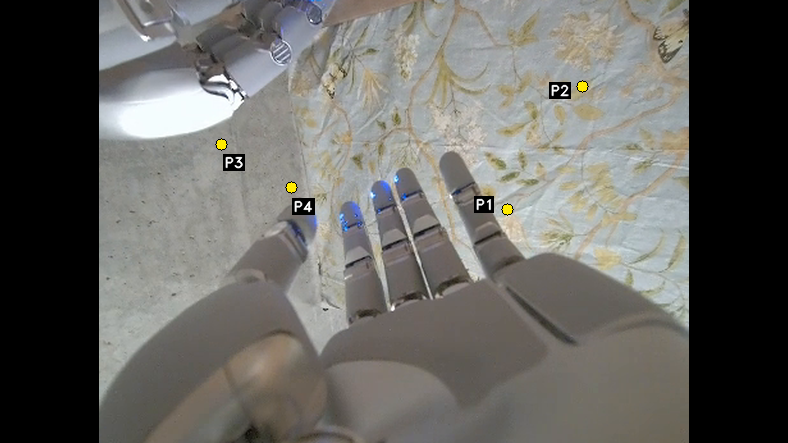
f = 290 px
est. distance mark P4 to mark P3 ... 0.24 meters
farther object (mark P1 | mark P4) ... Mark P4
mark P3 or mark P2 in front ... Mark P2
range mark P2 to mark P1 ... 0.23 meters
